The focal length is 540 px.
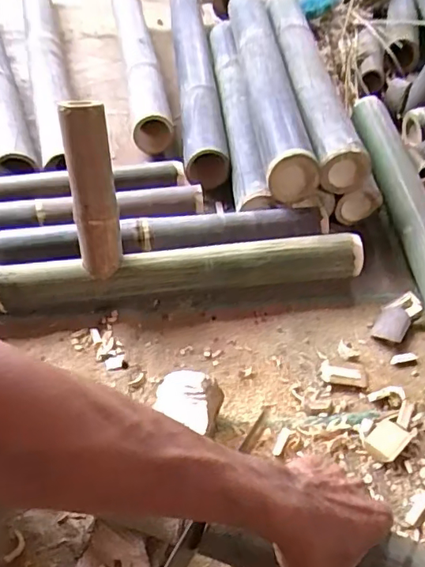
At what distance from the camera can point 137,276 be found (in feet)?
2.337

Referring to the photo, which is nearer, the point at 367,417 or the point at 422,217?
the point at 367,417

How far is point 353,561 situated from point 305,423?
0.233m

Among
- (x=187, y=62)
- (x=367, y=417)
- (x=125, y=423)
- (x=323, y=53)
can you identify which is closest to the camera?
(x=125, y=423)

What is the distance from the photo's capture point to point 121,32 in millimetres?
1307

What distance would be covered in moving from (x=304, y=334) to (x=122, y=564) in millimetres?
374

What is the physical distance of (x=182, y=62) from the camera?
1.108 meters

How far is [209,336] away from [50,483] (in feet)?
1.458

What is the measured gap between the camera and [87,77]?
1.187m

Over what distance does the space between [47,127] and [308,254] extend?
67.1 cm

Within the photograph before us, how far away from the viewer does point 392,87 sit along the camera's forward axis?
1071mm

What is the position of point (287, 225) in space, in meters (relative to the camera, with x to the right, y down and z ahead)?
(0.104, -0.077, 0.777)

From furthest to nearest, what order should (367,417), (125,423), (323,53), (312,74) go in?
1. (323,53)
2. (312,74)
3. (367,417)
4. (125,423)

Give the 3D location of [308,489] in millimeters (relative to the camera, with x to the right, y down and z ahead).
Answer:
(68, 145, 366)

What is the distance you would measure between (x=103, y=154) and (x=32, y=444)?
17.12 inches

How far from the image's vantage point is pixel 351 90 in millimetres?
1112

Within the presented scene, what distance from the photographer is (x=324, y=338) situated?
70.3 cm

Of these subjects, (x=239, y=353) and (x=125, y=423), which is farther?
(x=239, y=353)

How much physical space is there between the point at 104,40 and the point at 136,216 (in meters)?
0.725

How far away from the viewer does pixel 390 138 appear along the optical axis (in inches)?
36.51

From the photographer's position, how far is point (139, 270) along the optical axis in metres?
0.718

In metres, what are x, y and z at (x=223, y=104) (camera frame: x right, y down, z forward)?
(0.019, -0.309, 1.013)

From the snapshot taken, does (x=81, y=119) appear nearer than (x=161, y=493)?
No
